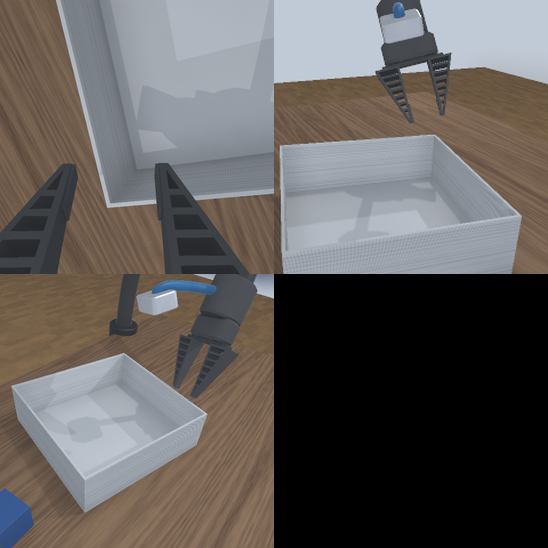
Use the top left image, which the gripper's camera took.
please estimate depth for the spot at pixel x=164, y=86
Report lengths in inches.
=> about 9.4 inches
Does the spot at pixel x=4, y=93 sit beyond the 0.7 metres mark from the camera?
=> no
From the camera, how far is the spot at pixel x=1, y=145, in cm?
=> about 30.6 centimetres
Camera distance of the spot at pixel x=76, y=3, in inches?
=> about 7.5 inches
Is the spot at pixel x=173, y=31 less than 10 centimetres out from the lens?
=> no
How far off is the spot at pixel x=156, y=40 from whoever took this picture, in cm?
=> about 23.3 centimetres
